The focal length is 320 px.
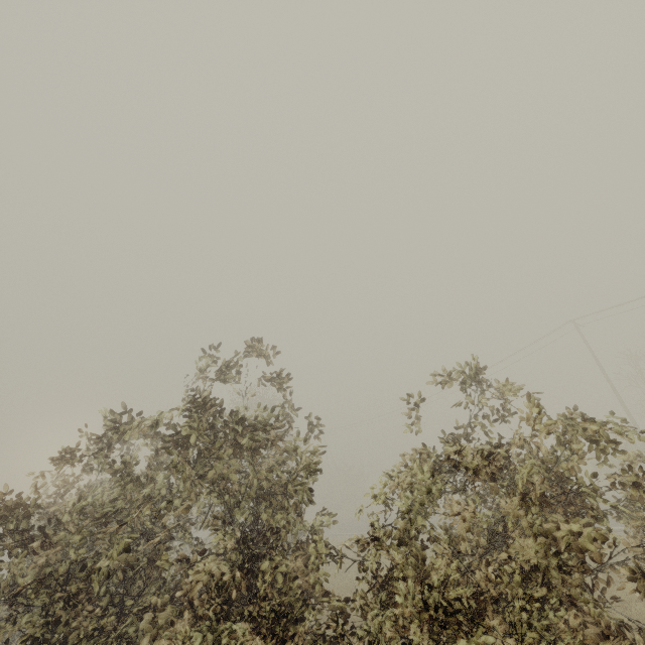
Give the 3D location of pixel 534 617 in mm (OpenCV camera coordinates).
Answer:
(1701, 2364, 2586)

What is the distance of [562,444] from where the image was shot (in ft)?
12.9

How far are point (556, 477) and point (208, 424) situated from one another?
4962mm

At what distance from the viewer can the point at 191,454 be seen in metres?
5.65

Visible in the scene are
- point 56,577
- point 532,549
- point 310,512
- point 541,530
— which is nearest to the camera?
point 532,549

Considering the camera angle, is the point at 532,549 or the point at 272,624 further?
the point at 272,624

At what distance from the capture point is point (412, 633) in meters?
3.24

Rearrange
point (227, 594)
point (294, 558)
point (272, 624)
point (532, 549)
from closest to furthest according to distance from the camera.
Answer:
point (532, 549) < point (272, 624) < point (227, 594) < point (294, 558)

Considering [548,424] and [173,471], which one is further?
[173,471]

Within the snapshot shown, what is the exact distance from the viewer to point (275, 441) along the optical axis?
5.39 meters

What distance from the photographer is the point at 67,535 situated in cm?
512

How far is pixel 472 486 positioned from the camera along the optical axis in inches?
125

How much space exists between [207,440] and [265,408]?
124cm

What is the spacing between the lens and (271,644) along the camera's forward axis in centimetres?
358

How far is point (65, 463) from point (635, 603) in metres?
14.2

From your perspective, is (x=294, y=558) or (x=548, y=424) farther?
(x=294, y=558)

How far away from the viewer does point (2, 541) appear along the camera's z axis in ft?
16.5

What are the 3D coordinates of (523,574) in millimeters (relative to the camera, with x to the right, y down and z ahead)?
(1828, 2295, 2932)

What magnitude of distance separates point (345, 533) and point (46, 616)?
28.9 m

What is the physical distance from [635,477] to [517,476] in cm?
117

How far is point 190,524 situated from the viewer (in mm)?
6324
